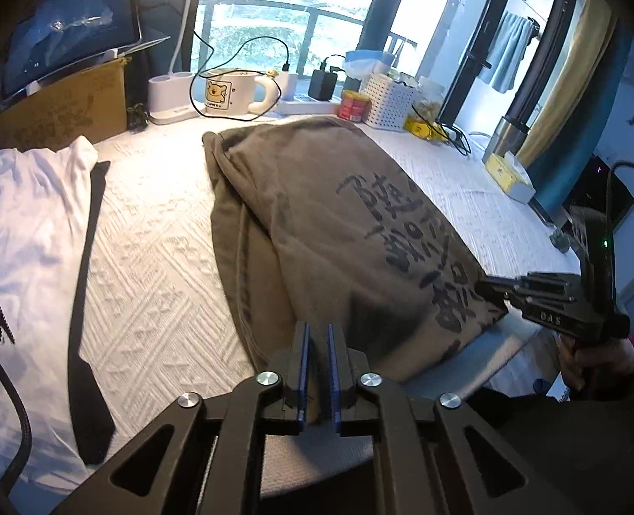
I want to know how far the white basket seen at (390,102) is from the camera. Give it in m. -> Around 0.426 m
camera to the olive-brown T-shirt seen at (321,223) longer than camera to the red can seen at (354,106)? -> Nope
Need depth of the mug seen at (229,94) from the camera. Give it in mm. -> Around 341 mm
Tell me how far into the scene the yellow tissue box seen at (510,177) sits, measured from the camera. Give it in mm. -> Around 421 mm
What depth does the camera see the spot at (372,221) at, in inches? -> Around 9.0 in
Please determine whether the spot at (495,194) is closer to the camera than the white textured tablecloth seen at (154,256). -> Nope
